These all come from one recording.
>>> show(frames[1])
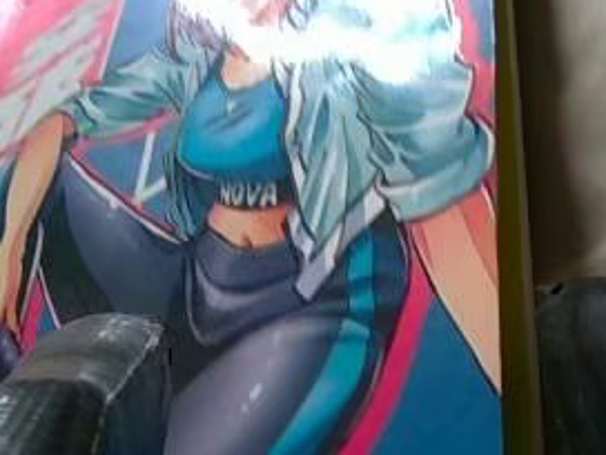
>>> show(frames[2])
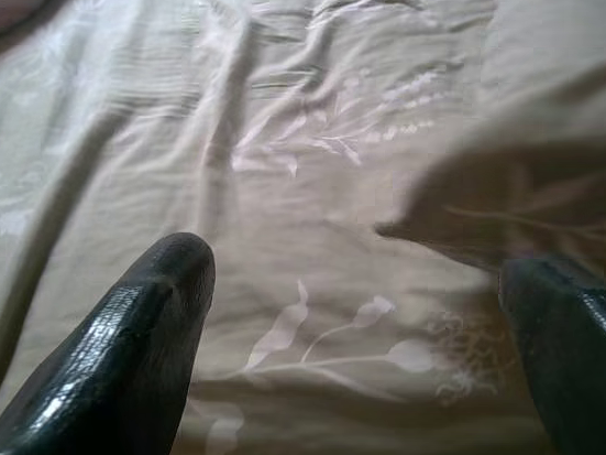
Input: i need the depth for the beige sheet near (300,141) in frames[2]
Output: 40.5 centimeters
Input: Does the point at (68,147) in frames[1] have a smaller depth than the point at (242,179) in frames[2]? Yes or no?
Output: yes
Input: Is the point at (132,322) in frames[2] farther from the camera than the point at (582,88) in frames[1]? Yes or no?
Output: no
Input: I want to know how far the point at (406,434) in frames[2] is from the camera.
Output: 26.3 centimeters
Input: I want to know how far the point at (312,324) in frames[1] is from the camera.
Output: 12.8 centimeters
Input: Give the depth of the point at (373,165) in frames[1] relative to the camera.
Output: 13.7 centimeters
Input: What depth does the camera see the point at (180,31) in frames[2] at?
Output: 55.4 centimeters
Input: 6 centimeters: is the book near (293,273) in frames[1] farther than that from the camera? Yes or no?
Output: yes
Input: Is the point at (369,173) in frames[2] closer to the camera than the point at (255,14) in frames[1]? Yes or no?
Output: no
